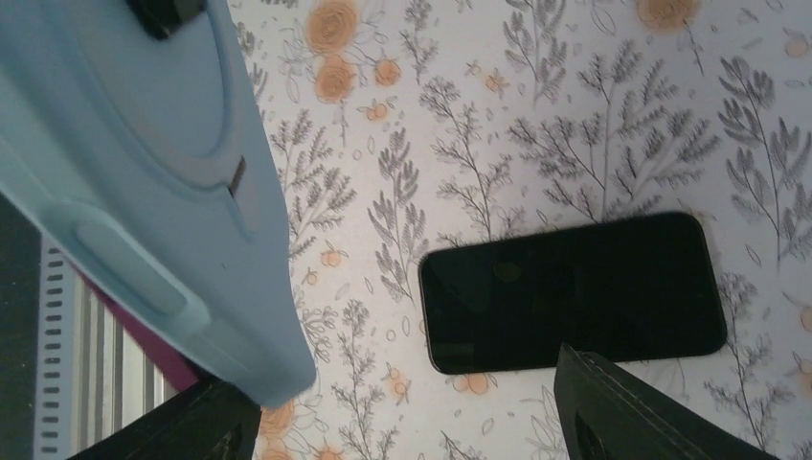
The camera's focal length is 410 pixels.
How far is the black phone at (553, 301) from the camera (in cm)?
20.5
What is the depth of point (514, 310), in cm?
22.4
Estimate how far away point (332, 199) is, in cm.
27.0
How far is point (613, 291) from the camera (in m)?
0.209
